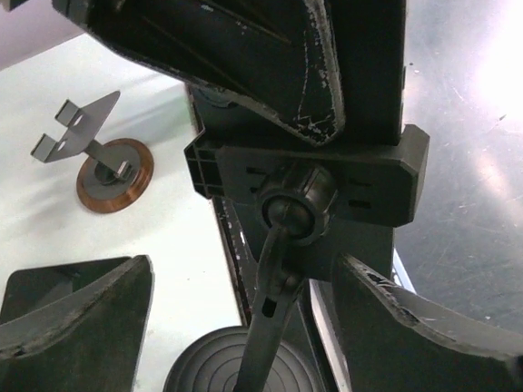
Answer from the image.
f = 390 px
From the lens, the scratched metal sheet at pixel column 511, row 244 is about 11 inches away.
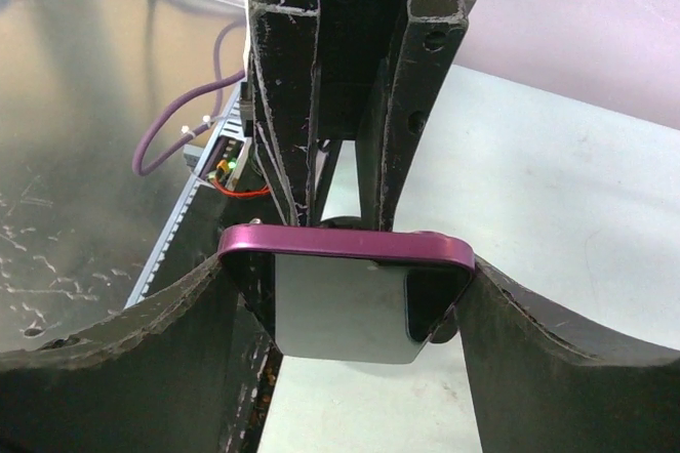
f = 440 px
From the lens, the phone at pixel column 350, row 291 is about 5 inches away.
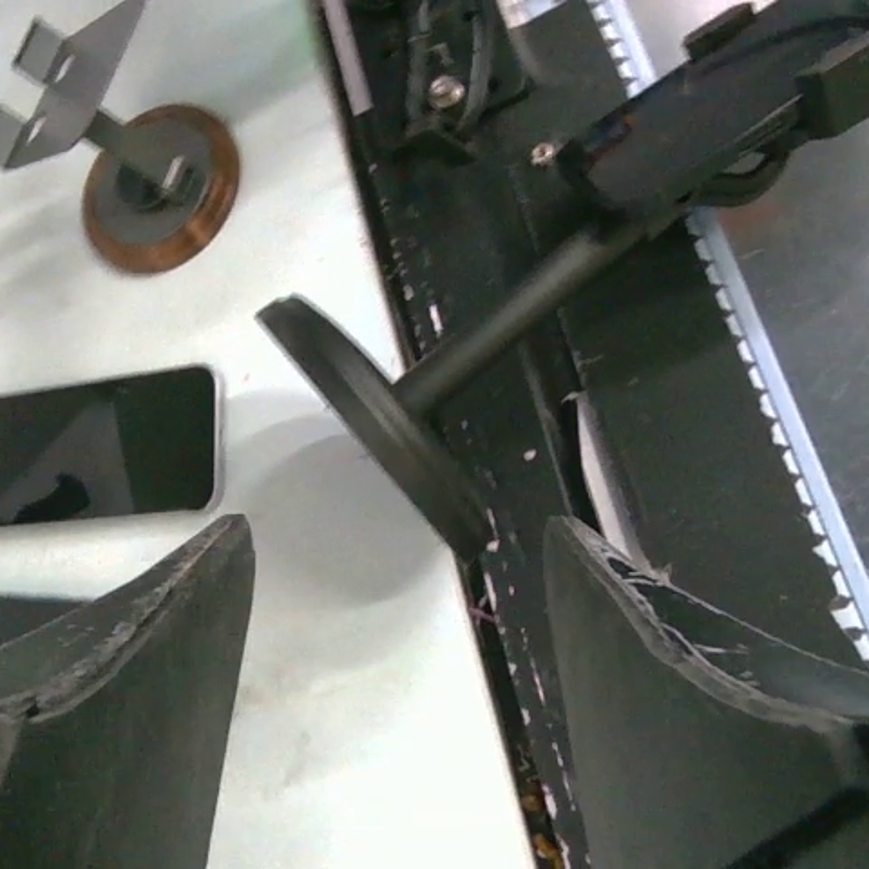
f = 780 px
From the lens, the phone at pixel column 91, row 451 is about 15 inches away.
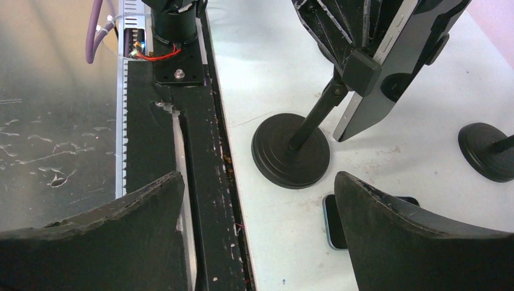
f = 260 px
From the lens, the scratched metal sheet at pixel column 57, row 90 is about 13 inches away.
